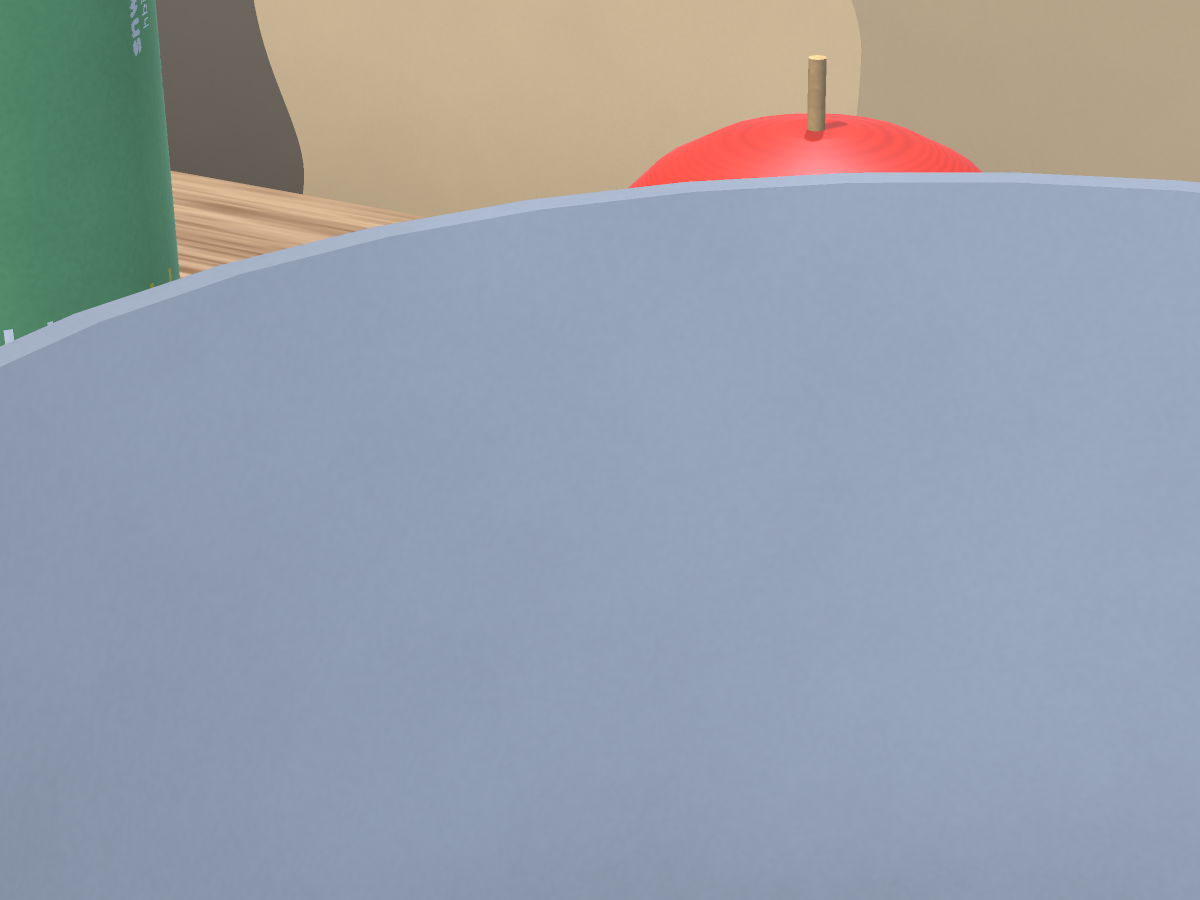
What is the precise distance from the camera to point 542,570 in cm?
22.7

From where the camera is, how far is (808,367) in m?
0.226

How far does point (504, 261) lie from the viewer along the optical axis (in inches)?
8.43

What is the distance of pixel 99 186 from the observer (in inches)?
11.69

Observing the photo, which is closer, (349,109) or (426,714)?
(426,714)

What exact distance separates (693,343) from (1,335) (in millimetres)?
108

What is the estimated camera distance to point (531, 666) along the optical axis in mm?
230

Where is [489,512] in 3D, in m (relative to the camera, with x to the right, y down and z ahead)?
(-0.010, 0.006, 0.222)

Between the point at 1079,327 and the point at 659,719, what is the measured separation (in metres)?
0.055

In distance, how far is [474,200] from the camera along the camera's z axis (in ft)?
1.666

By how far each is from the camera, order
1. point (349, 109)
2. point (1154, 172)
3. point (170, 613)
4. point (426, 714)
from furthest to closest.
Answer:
point (349, 109) → point (1154, 172) → point (426, 714) → point (170, 613)

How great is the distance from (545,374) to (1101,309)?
5.1cm

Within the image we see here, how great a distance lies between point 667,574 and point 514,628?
0.051ft

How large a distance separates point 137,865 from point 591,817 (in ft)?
0.163

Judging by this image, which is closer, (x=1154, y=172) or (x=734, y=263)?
(x=734, y=263)

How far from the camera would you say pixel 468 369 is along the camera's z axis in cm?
21.6

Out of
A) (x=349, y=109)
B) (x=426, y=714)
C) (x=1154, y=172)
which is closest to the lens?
(x=426, y=714)

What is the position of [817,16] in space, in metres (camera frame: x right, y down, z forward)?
(0.040, -0.080, 0.452)

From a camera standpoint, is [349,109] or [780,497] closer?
[780,497]

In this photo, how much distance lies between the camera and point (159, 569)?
20.1cm

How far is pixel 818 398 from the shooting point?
227 mm

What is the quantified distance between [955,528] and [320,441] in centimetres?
6.2

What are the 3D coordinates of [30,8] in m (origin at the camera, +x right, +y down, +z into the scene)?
(-0.066, -0.051, 0.283)
